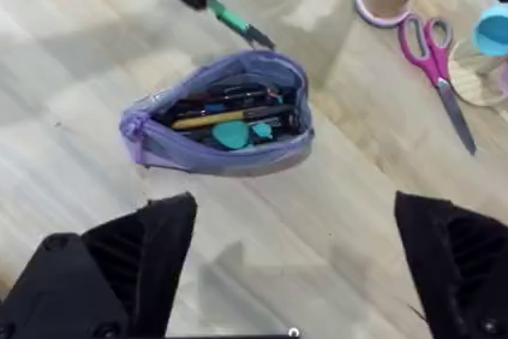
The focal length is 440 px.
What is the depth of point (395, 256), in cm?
56.2
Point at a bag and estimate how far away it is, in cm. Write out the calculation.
Pixel: (162, 148)
Edge pixels: (121, 124), (308, 103)
Apparent size = √((308 − 121)² + (124 − 103)²) = 188 px
Actual size ≈ 20.8 cm
Depth = focal length × actual size / apparent size = 440 × 20.8 / 188 = 48.7 cm
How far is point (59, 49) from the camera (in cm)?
52.3
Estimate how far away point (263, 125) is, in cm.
52.6
